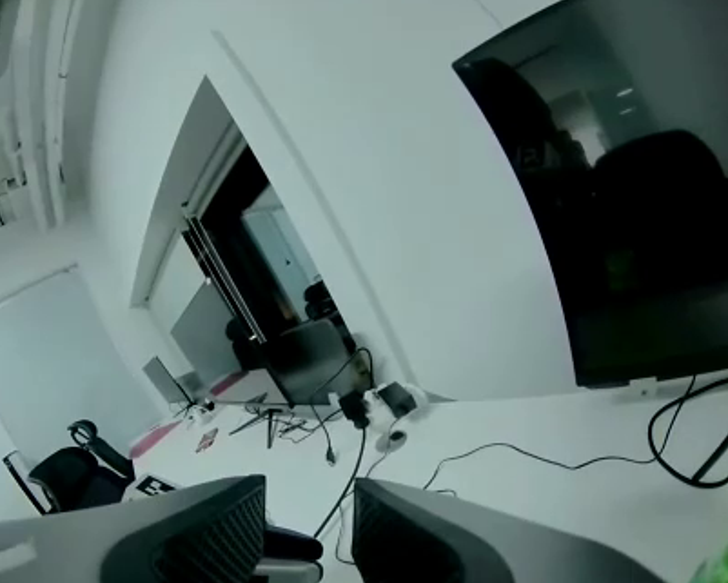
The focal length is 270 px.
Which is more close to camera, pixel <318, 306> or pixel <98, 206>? pixel <318, 306>
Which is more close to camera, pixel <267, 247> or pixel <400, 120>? pixel <400, 120>
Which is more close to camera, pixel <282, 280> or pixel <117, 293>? pixel <282, 280>
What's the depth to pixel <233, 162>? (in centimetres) 97.1 centimeters
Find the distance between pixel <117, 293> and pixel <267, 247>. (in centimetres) 181.6 centimeters
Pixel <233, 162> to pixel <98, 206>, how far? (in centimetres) 156.0 centimeters
